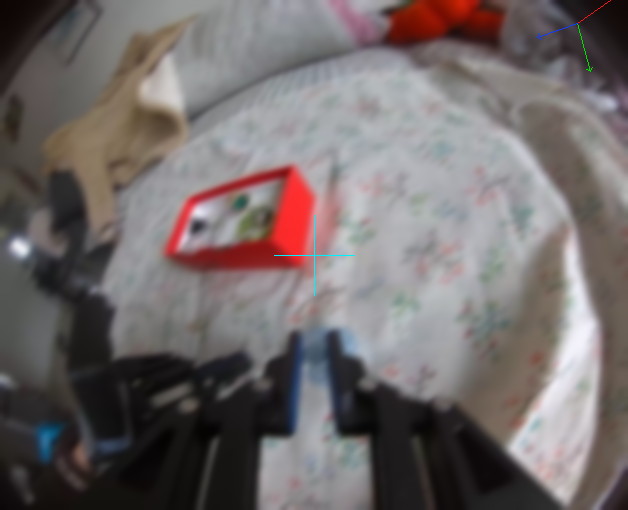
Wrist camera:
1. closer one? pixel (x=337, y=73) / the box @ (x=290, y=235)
the box @ (x=290, y=235)
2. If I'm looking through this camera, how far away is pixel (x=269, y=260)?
about 23.9 centimeters
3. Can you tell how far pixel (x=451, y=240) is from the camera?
about 18.8 centimeters
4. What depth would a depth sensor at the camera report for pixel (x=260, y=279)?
about 25.8 centimeters
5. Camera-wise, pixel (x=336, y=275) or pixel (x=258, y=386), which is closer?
pixel (x=258, y=386)
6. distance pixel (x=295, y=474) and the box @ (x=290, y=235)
about 21.7 centimeters
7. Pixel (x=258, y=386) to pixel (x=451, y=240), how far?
about 19.2 centimeters
